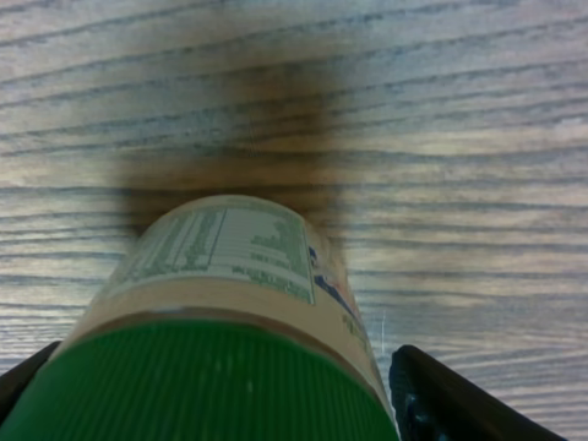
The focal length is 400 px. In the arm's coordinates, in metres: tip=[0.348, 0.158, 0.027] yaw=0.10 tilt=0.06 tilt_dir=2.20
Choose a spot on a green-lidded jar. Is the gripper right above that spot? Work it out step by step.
Green-lidded jar: pixel (214, 350)
Spot straight below the gripper: (249, 289)
Gap right in the picture ~ -0.003 m
Gap up in the picture ~ 0.025 m (as if seen from straight overhead; perspective puts the point's pixel below the landing spot)
Picture right, in the arm's axes = (cos(yaw), sin(yaw)) = (cos(0.10), sin(0.10)) = (0.995, 0.100)
Picture up, in the arm's axes = (-sin(yaw), cos(yaw)) = (-0.100, 0.995)
Move = gap right * picture right + gap up * picture up = -0.003 * (0.995, 0.100) + 0.025 * (-0.100, 0.995) = (-0.005, 0.025) m
Goal = tip + move = (0.348, 0.158) + (-0.005, 0.025) = (0.343, 0.183) m
Length of the move = sqrt((-0.005)**2 + 0.025**2) = 0.025 m
Lined up (within 0.02 m)? 0.025 >= 0.02, so no
